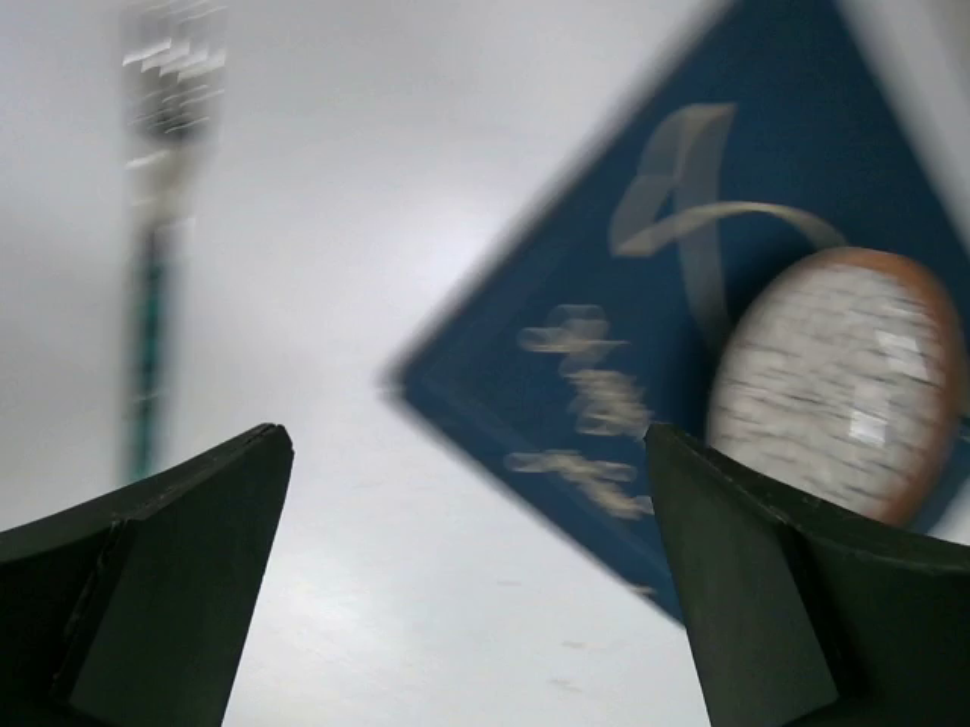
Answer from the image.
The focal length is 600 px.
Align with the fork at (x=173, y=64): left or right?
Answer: left
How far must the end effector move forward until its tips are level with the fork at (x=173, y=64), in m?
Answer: approx. 0.178 metres
